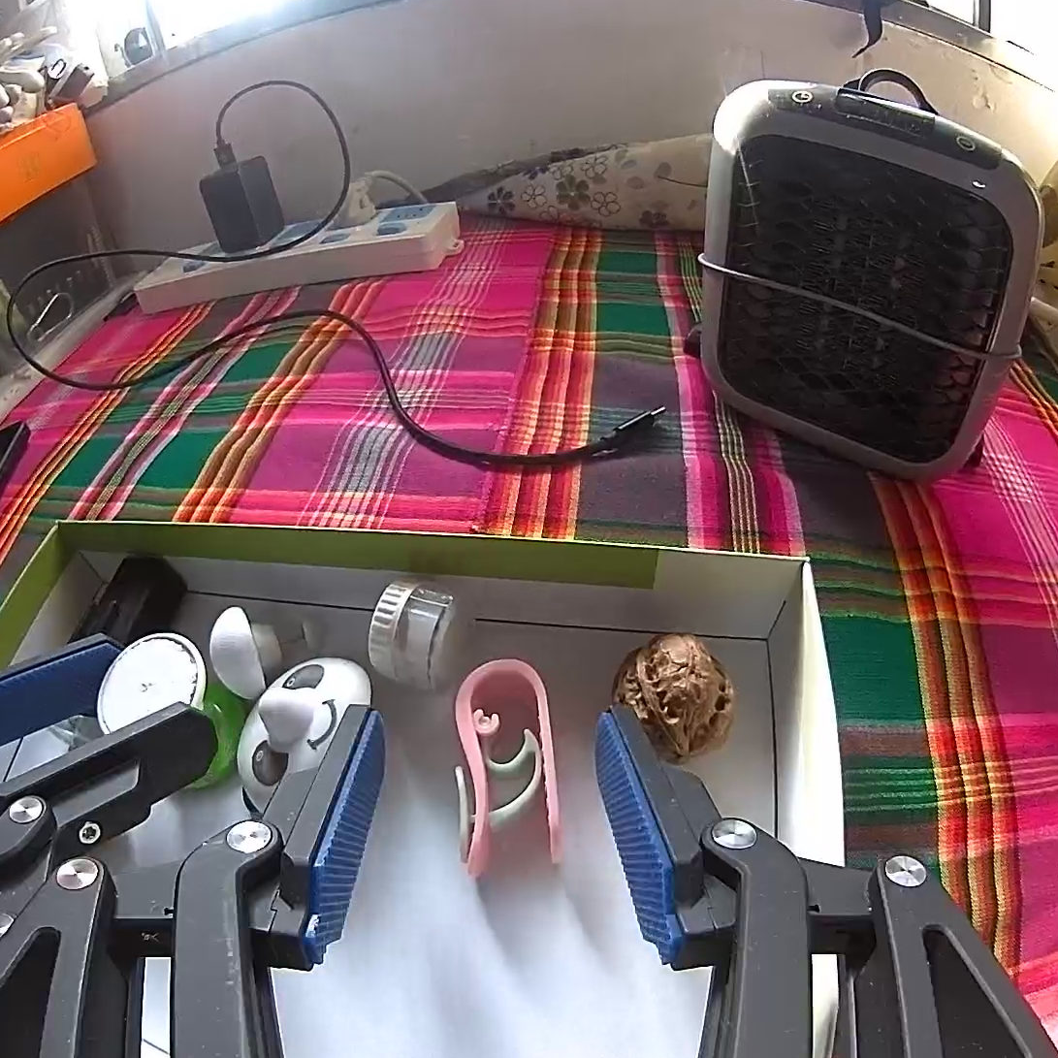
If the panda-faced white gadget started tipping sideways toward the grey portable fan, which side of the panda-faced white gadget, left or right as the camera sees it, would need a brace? Right
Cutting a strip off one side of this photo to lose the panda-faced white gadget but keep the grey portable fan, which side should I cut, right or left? Left
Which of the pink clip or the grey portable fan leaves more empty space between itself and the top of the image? The pink clip
